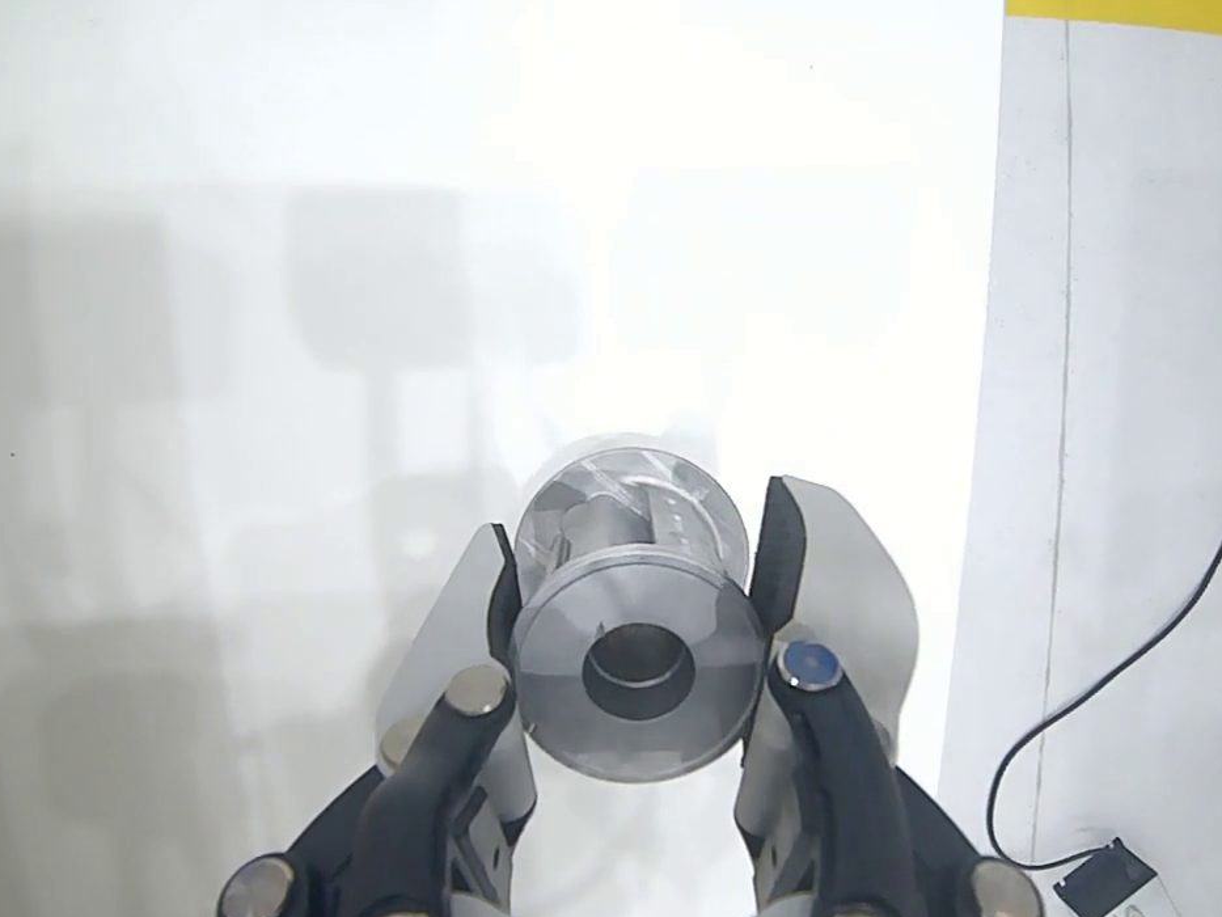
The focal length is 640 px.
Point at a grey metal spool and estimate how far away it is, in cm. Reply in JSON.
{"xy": [635, 662], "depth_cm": 10.1}
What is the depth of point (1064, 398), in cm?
77.5
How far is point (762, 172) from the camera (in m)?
0.157
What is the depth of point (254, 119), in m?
0.141
